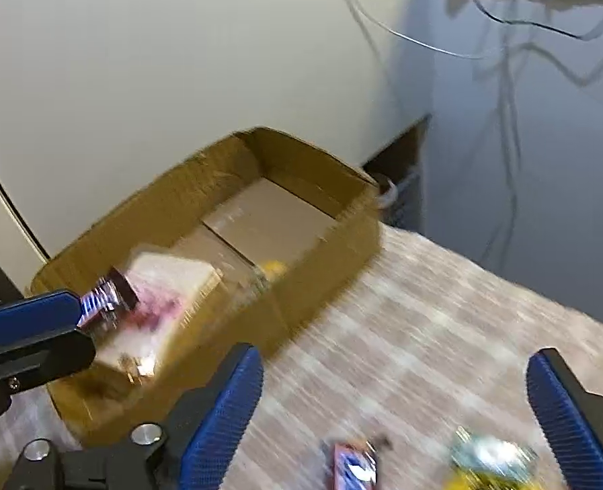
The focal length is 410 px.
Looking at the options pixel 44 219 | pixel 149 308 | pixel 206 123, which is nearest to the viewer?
pixel 149 308

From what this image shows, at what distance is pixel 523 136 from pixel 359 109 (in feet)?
0.901

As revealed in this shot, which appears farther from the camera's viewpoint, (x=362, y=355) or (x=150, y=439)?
(x=362, y=355)

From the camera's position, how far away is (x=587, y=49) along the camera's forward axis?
1.366 feet

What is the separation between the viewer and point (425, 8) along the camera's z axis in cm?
56.0

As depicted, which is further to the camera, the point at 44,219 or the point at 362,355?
the point at 44,219

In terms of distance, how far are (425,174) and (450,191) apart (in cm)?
6.2

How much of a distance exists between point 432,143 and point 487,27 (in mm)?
264

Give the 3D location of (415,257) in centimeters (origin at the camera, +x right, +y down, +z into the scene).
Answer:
(8.5, 1.0, 30.3)

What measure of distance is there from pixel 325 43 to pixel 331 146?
0.484 feet

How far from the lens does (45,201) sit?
1.035 feet

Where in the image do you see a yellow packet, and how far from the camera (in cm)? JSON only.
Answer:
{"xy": [489, 484], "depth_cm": 17.3}

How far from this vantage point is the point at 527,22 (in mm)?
455

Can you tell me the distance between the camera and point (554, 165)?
564mm

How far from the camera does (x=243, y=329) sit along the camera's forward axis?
0.778 feet

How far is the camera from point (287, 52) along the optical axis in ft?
1.434

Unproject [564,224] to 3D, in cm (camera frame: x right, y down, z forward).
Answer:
(44.9, -3.5, 60.9)

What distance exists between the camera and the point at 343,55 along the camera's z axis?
498mm
